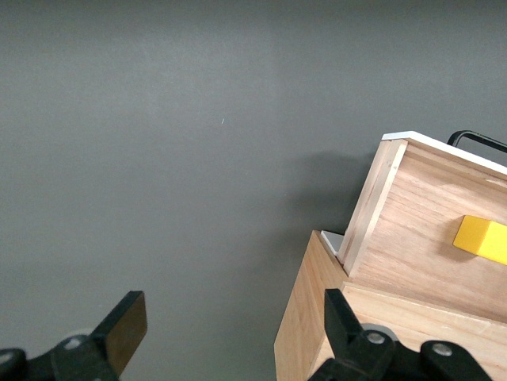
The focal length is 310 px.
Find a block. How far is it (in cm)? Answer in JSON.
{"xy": [482, 238], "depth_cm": 40.3}
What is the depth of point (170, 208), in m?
0.565
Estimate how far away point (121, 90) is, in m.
0.521
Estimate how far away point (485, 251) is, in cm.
40.1
